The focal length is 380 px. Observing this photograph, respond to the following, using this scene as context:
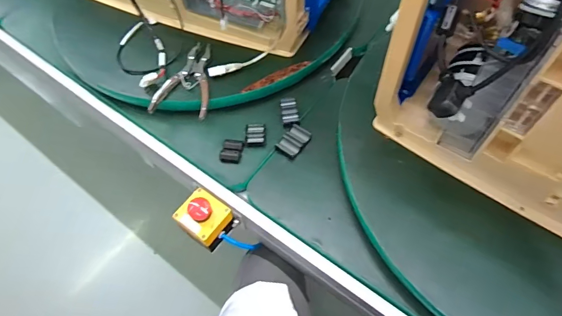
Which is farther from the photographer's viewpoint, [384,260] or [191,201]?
[191,201]

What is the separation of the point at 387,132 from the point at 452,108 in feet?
0.568

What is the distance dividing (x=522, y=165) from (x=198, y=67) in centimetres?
56.2

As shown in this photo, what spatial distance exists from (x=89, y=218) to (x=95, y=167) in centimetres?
29.6

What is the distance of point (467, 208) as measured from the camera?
58.4cm

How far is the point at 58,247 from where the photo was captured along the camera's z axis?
1753mm

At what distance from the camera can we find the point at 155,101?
69.0cm

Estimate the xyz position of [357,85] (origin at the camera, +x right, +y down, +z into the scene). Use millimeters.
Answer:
(140, -134, 689)

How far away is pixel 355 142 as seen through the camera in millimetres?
649

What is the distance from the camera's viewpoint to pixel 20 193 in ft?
5.872

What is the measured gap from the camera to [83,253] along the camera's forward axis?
5.865ft

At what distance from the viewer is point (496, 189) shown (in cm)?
56.5

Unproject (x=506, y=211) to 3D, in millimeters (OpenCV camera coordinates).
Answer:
(337, 80, 568)

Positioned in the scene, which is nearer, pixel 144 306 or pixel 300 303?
pixel 300 303

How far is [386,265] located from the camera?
0.560m

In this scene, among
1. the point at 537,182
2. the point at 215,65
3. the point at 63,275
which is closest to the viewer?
the point at 537,182

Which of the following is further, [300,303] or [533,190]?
[300,303]

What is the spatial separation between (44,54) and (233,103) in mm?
464

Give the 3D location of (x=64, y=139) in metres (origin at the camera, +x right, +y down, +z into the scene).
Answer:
(-1.114, -0.095, 1.920)

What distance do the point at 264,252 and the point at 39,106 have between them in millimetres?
1619

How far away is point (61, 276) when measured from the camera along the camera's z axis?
1.596 m

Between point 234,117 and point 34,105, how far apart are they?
1531mm

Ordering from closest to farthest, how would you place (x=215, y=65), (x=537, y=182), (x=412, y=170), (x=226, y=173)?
(x=537, y=182) → (x=412, y=170) → (x=226, y=173) → (x=215, y=65)
